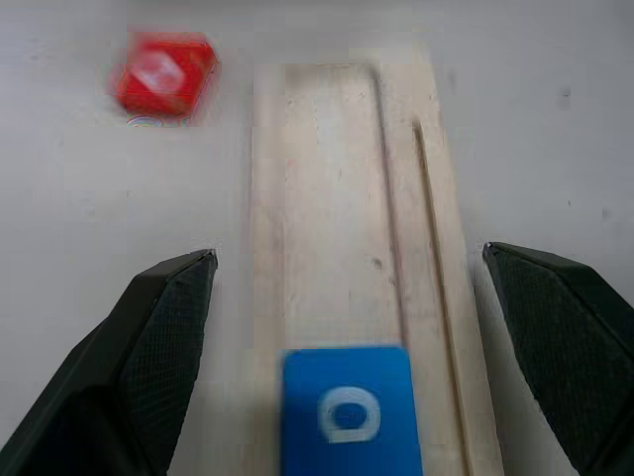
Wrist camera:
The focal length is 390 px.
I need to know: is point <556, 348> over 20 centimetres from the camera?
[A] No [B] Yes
A

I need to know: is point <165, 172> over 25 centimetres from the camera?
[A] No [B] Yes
A

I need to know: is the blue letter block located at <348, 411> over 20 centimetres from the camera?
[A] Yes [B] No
B

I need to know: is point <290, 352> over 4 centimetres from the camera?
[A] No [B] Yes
B

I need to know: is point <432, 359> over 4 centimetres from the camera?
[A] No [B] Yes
B

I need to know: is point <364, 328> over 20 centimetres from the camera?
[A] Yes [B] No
B

